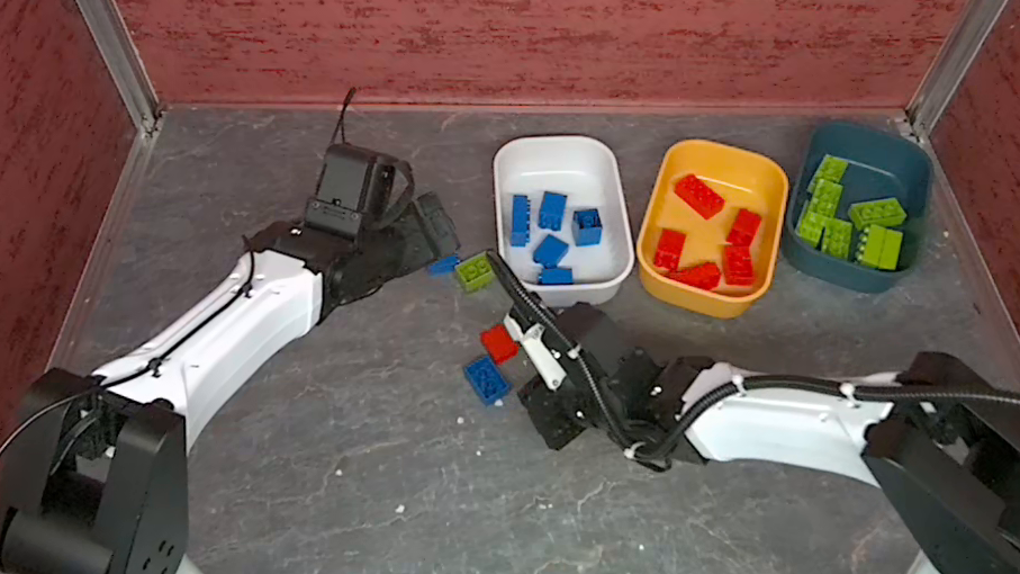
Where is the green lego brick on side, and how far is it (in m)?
(881, 248), 1.044 m
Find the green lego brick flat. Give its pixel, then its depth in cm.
(879, 212), 109.6 cm
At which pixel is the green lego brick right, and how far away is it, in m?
(829, 186), 1.107 m
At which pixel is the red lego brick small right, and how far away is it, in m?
(693, 189), 1.122 m
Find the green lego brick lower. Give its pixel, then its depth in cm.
(824, 204), 108.2 cm
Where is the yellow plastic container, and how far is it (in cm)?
(712, 226), 109.7 cm
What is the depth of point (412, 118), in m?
1.239
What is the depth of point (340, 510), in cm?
86.6
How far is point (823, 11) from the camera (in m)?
1.134
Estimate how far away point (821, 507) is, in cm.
87.3
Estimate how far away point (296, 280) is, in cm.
60.3
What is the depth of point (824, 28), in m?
1.160
